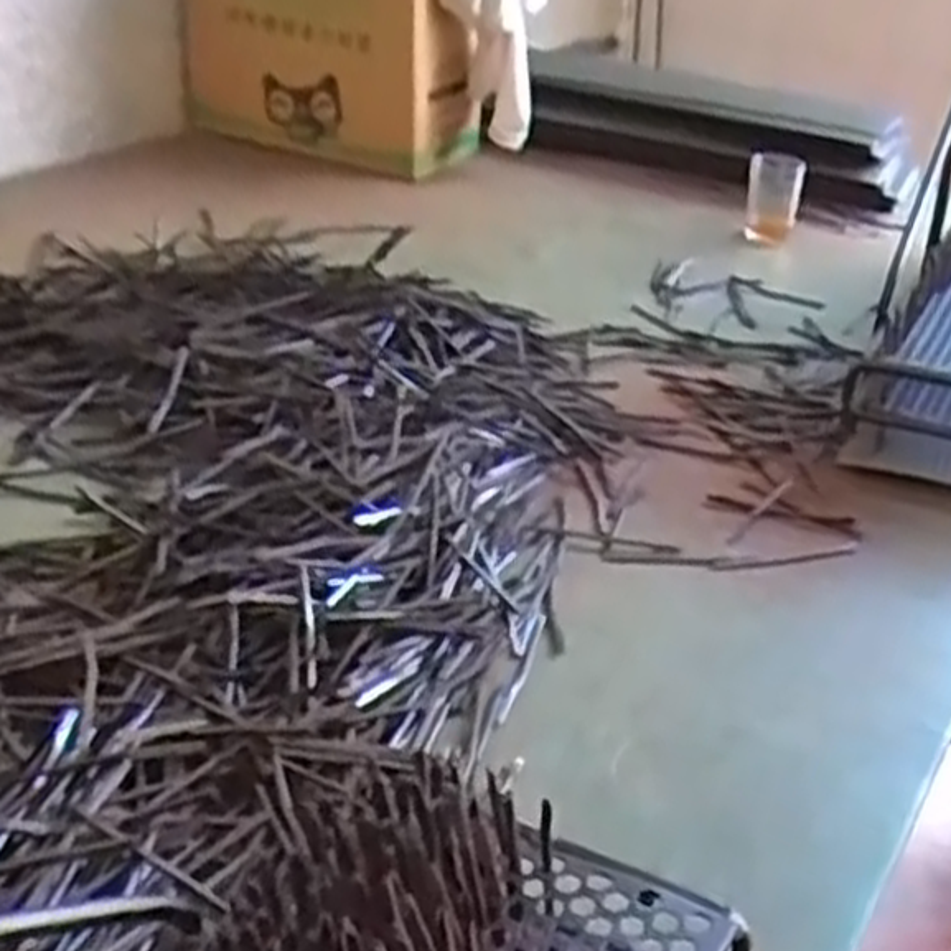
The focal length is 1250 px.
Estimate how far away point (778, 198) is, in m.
1.254
